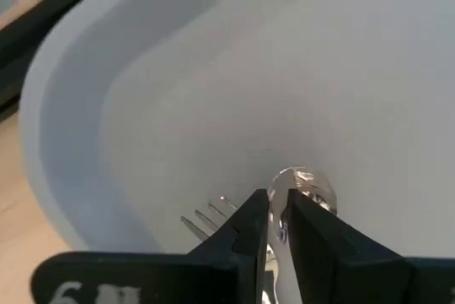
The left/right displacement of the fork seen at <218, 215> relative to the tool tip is 26mm to the left.
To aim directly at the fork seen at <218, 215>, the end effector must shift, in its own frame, down.
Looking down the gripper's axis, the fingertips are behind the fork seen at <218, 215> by 27mm.
